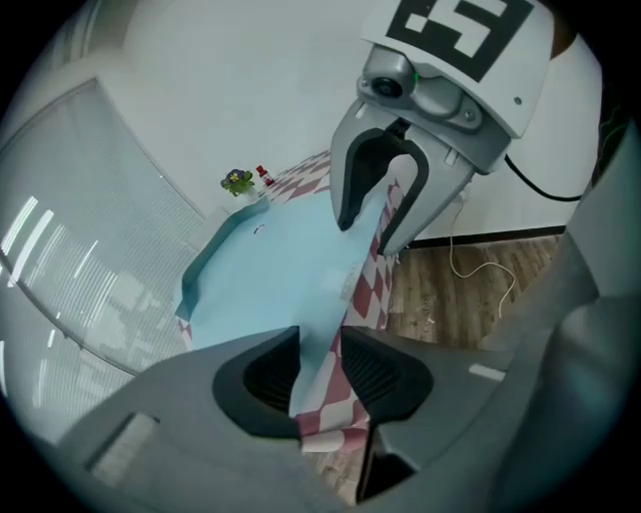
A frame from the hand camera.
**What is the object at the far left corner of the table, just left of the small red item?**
It is a small plant with green leaves and purple and yellow flowers.

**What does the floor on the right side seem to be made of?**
Wood or wood-look planks

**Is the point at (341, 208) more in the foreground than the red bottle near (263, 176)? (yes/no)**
yes

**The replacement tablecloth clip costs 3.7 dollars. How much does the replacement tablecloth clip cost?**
3.7 dollars

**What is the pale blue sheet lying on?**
It is lying on a table covered with a red and white checkered cloth.

